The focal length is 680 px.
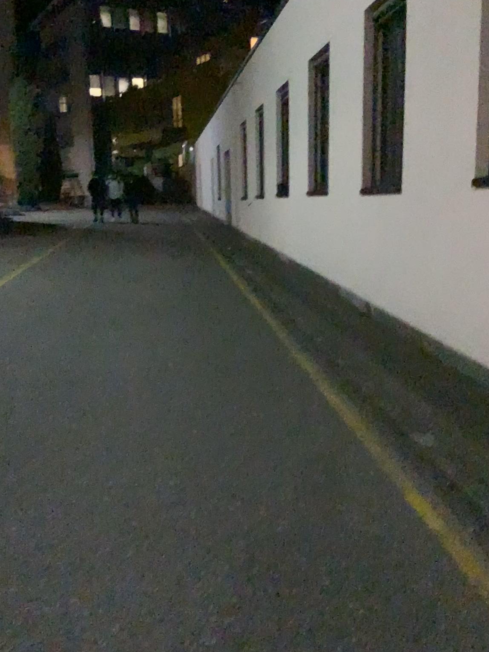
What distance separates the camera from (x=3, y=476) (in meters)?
3.26

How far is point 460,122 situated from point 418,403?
1896mm

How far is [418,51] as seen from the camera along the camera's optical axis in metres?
4.98

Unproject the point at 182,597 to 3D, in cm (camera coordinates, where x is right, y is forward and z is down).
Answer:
(-21, 232, 93)

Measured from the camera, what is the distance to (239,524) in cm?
284

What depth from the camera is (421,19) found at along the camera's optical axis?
4.89 metres

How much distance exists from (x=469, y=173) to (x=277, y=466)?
7.99 ft

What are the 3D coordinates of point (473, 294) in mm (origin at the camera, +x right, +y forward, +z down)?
(1497, 4447, -207)

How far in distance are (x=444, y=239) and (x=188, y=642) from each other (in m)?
3.56

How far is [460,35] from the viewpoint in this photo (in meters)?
4.43

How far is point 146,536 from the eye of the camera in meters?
2.71

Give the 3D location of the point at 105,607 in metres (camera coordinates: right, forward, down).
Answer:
(-0.46, 2.26, 0.93)

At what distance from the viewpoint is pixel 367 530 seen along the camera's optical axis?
282cm

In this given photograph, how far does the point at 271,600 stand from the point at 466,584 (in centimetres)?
73

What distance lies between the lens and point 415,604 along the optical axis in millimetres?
2331

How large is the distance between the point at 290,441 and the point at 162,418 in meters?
0.80

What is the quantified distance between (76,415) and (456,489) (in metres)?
2.21

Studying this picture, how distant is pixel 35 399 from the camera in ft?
14.3
